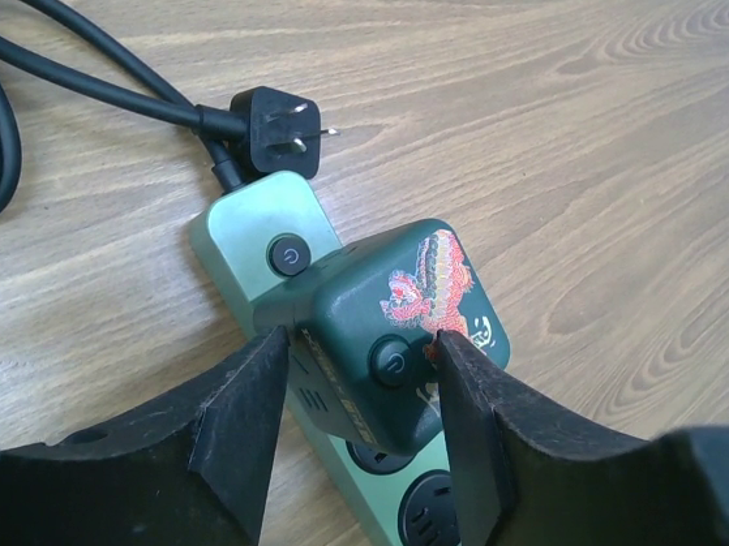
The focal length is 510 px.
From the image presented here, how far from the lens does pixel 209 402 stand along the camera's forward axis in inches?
3.60

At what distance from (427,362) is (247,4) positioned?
18.2cm

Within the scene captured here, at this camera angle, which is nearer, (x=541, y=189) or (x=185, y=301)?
(x=185, y=301)

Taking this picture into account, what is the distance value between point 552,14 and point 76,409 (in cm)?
34.5

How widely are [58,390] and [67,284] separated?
0.037 m

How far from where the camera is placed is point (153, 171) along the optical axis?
0.203 m

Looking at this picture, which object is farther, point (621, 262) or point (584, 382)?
point (621, 262)

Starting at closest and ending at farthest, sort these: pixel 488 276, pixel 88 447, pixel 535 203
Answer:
pixel 88 447 → pixel 488 276 → pixel 535 203

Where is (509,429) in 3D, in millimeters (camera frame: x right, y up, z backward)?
(22, -23, -75)

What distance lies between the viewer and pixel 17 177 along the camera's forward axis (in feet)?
0.551

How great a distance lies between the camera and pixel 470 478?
0.300 ft

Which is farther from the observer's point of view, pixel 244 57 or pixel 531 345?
pixel 531 345

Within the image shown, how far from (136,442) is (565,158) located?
0.310 meters

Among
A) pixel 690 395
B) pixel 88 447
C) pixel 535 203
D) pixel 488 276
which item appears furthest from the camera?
pixel 690 395

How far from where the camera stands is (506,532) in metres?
0.068

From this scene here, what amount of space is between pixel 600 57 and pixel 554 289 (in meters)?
0.174

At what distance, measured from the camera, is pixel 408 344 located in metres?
0.144

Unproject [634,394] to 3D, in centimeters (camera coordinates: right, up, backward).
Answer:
(17.8, -8.0, -32.7)

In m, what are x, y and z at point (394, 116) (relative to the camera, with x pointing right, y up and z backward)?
(0.015, 0.080, -0.261)

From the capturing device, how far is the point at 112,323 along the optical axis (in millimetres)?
190

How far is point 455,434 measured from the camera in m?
0.108

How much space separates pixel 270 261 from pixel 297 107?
6.5cm

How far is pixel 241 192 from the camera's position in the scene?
18.8 cm
